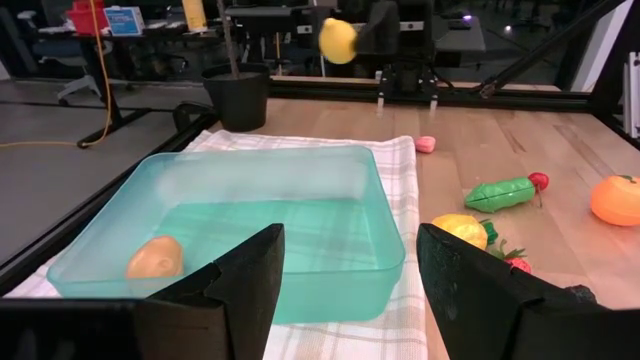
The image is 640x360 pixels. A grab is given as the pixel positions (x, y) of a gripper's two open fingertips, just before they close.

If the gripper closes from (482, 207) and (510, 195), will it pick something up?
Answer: No

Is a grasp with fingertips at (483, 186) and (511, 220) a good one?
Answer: Yes

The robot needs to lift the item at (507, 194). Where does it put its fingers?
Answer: [[464, 187], [502, 221]]

